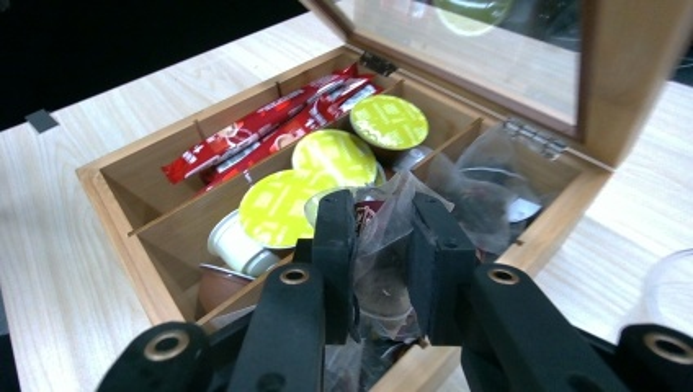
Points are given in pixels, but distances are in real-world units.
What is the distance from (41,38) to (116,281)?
2.336 feet

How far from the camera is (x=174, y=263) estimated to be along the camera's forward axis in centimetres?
21.2

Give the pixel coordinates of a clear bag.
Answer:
(393,216)

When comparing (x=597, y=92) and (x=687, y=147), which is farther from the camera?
(x=687, y=147)

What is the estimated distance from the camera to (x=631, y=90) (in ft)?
0.431

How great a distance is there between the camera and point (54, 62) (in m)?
0.723

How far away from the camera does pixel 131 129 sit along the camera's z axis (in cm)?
37.5

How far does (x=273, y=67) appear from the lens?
0.447m

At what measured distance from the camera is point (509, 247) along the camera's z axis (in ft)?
0.574

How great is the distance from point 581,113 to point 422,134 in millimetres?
91

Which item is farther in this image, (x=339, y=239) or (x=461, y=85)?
(x=461, y=85)

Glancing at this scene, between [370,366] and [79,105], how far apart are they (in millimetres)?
462

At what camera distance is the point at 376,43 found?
27.7 centimetres

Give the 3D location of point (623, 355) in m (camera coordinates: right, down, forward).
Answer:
(0.044, 0.025, 0.056)

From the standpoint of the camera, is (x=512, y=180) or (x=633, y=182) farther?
(x=633, y=182)

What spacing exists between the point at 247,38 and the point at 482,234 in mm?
462

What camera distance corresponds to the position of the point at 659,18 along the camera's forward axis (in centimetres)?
10.1

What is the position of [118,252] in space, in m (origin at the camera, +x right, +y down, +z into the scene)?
(-0.115, 0.029, 0.179)
